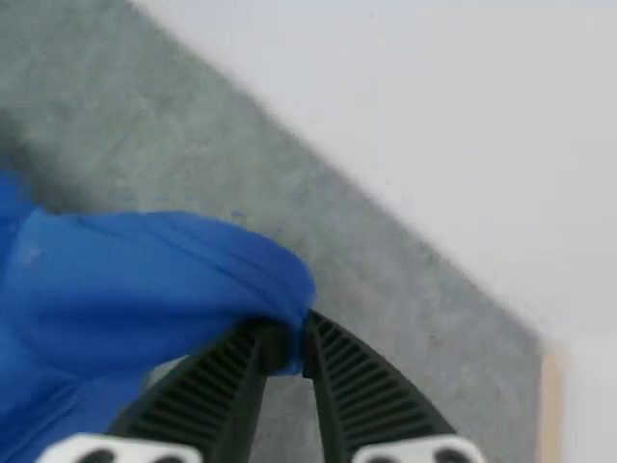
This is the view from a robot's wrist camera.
(1) Between the spot at pixel (335,354) and the spot at pixel (510,111), which is nearer the lens?
Solution: the spot at pixel (335,354)
(2) Check which of the spot at pixel (583,133) and the spot at pixel (461,229) is farther from the camera.
Solution: the spot at pixel (461,229)
(3) Let me know the depth of the spot at pixel (333,146). No need to be exact.
Solution: around 35 centimetres
(4) please estimate depth for the spot at pixel (391,15)
No need to be exact.
Solution: around 25 centimetres
